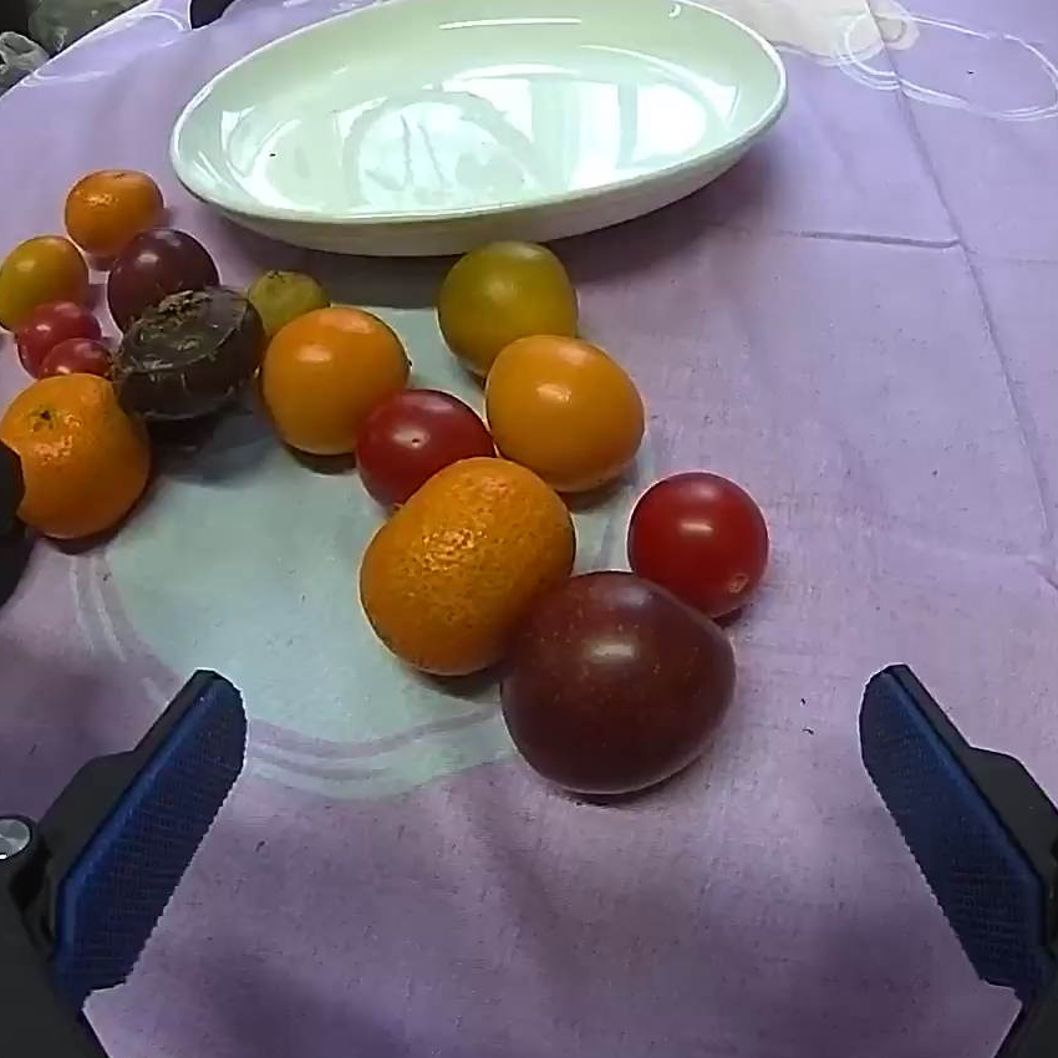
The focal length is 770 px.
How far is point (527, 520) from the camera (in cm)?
13.8
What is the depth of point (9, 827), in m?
0.063
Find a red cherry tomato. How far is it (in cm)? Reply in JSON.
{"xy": [698, 524], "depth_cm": 14.8}
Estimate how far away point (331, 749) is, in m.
0.145
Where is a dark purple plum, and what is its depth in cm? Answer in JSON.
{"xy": [617, 683], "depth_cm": 11.7}
